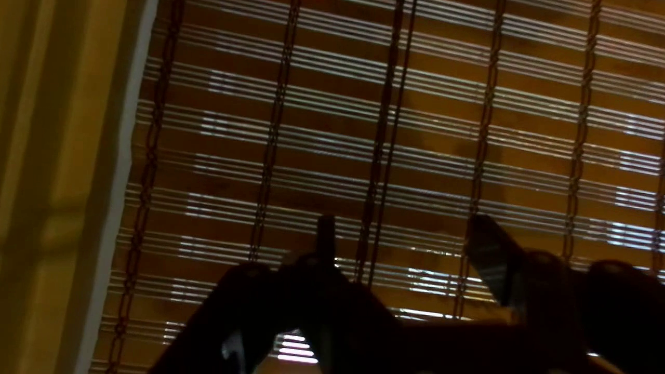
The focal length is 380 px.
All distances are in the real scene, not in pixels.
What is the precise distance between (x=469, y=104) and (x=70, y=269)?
0.19 metres

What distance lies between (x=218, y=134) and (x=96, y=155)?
50mm

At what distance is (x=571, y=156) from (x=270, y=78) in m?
0.15

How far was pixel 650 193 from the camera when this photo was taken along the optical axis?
7.70 inches

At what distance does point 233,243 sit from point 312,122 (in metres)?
0.07

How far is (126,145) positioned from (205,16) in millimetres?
68

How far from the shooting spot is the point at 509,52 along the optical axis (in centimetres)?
19.0

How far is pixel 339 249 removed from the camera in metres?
0.18

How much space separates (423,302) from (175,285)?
0.12m

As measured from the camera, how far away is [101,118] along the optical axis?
157 mm

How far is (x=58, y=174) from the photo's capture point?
149 millimetres

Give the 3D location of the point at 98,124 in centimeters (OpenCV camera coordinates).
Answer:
(-9.7, -2.6, 15.7)

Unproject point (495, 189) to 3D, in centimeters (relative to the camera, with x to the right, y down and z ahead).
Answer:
(7.9, 0.0, 18.7)

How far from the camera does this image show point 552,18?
0.19 meters

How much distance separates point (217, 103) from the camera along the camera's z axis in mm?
174

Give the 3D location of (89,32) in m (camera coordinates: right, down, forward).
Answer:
(-0.096, -0.061, 0.150)

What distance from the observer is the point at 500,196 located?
0.19 m

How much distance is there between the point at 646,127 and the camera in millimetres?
197
